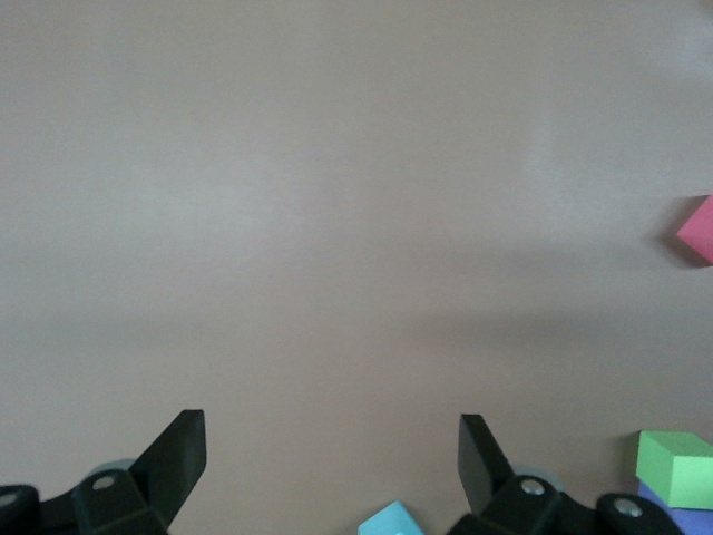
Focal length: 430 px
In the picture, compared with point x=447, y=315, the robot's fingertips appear lower.
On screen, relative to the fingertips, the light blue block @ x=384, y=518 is lower.
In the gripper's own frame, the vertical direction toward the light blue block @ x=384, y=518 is down.
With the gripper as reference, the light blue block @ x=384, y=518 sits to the right.
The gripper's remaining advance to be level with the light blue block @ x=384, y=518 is 34.1 centimeters.
